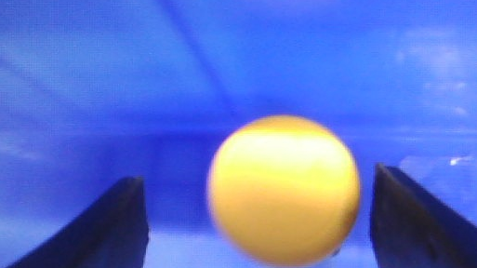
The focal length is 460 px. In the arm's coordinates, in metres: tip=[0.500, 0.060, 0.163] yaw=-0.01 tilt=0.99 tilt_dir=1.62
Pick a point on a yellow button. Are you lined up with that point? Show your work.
Yellow button: pixel (284, 183)
Where the gripper would land if lowered vertically: (261, 209)
Gap right in the picture ≈ 0.007 m
Gap up in the picture ≈ 0.006 m
Picture right, in the arm's axes = (cos(yaw), sin(yaw)) = (cos(-0.01), sin(-0.01)) = (1.000, -0.010)
Picture up, in the arm's axes = (-sin(yaw), cos(yaw)) = (0.010, 1.000)
Move = gap right * picture right + gap up * picture up = 0.007 * (1.000, -0.010) + 0.006 * (0.010, 1.000) = (0.007, 0.006) m
Target = tip + move = (0.500, 0.060) + (0.007, 0.006) = (0.507, 0.066) m
Length of the move = sqrt(0.007^2 + 0.006^2) = 0.009 m
Lined up (within 0.02 m)? 0.009 < 0.02, so yes
